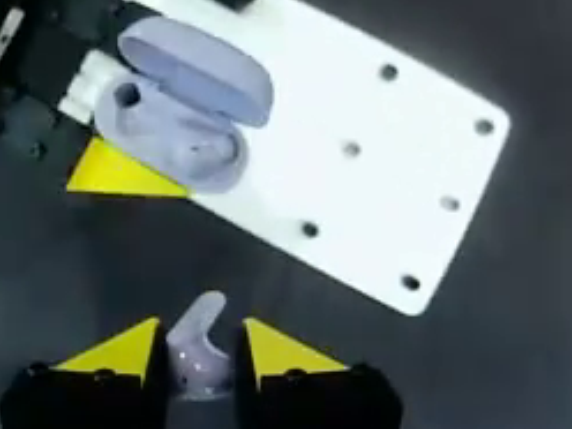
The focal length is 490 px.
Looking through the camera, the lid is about 13 cm away.
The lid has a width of 2 cm.
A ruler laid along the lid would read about 5 cm.
